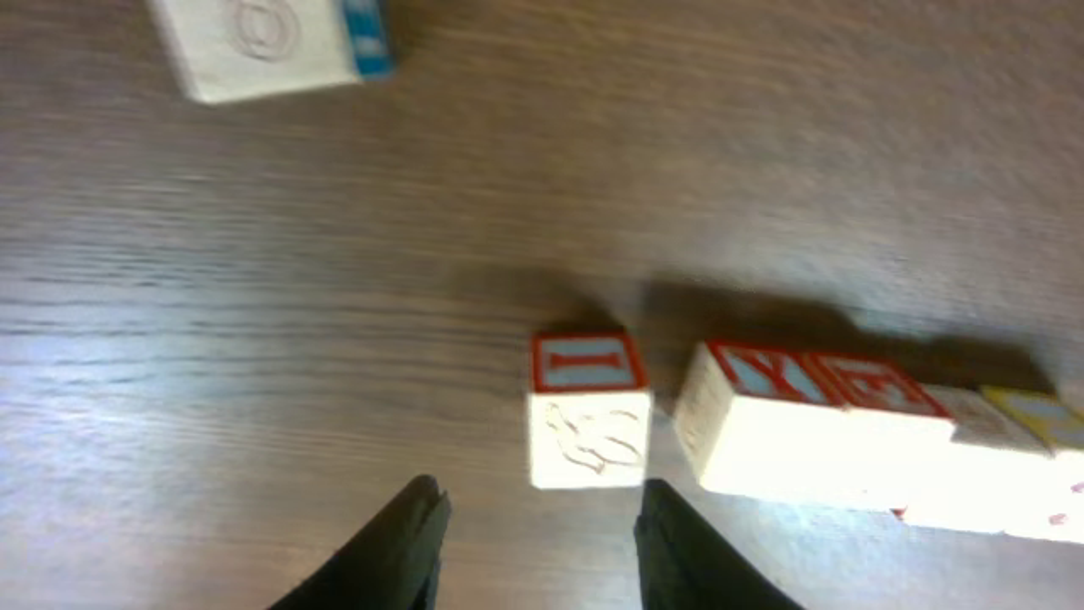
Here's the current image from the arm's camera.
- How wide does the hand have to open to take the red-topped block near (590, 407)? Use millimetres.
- 30 mm
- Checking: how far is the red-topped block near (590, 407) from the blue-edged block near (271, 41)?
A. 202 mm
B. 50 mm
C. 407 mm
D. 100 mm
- D
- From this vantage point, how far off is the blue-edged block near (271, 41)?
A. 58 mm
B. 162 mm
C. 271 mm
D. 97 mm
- D
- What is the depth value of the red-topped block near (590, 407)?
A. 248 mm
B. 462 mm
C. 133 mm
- C
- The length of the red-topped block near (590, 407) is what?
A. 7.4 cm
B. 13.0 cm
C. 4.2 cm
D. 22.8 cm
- C
